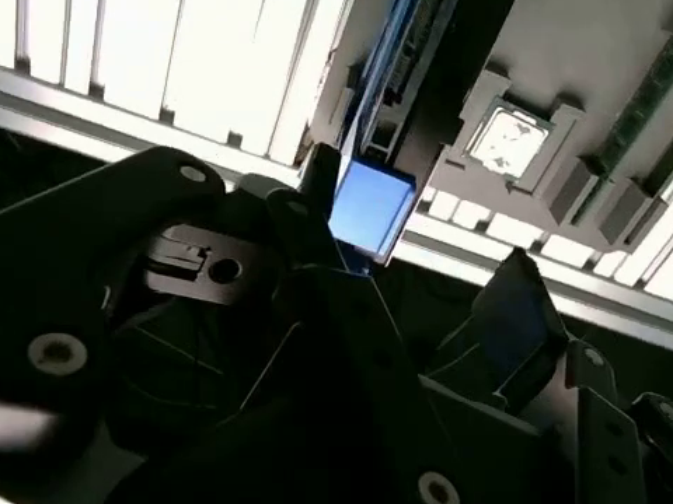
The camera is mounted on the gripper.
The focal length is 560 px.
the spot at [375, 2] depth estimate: 278 mm.
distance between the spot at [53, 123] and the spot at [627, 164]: 329 mm.
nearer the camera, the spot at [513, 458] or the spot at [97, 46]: The spot at [513, 458].
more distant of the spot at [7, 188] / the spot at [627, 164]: The spot at [7, 188].
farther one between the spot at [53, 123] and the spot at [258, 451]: The spot at [53, 123].
